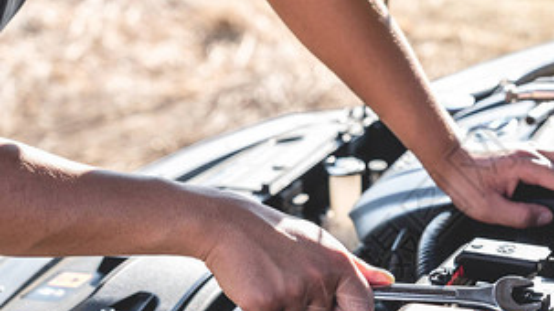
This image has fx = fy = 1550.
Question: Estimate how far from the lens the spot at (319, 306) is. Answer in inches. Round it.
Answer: 48 inches

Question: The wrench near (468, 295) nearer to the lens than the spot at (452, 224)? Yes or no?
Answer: yes

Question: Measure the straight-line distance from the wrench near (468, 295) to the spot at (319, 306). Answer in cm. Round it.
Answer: 14 centimeters

